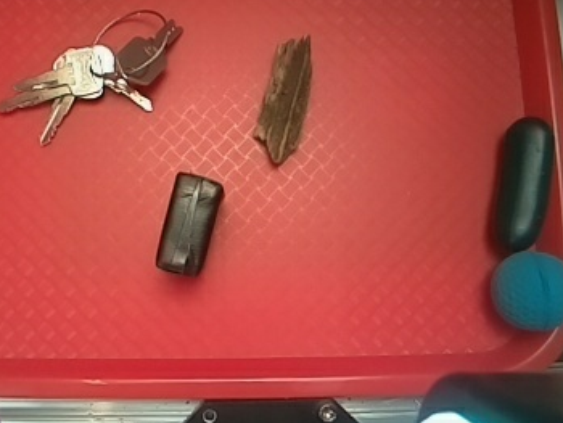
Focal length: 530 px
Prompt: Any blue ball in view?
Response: yes

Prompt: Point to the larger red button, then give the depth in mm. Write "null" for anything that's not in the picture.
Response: null

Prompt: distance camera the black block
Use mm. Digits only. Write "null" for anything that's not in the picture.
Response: 267

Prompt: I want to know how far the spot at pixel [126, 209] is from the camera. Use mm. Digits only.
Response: 294

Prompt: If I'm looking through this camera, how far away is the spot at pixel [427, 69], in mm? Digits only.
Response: 327

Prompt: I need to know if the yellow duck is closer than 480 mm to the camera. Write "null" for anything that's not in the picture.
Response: null

